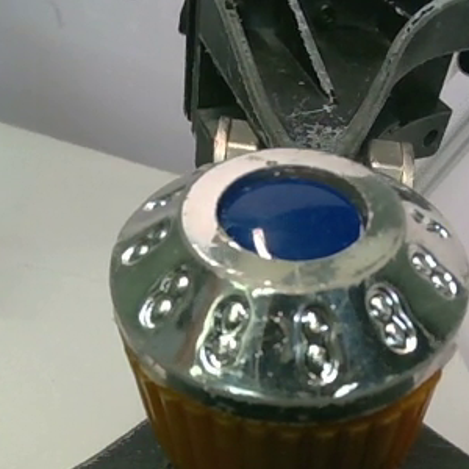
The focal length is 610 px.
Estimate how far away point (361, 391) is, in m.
0.067
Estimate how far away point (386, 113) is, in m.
0.219
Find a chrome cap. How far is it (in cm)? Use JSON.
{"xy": [260, 329], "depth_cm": 6.8}
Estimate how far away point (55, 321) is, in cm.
54.1
